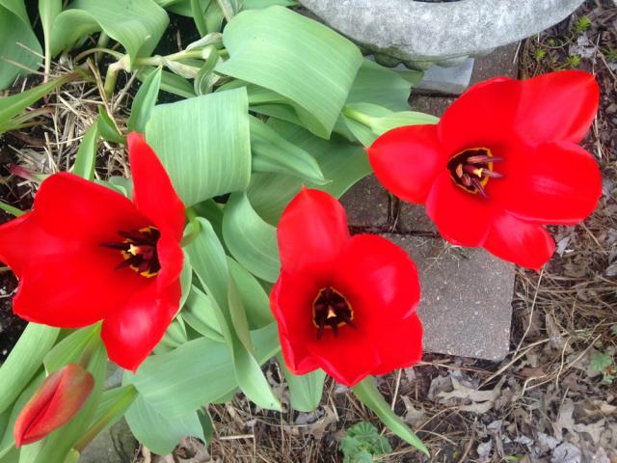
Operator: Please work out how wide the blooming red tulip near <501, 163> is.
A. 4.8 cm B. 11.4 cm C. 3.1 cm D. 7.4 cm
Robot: B
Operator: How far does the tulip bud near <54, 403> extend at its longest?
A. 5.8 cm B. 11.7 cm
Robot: A
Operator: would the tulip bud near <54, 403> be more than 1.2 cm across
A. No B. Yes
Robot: B
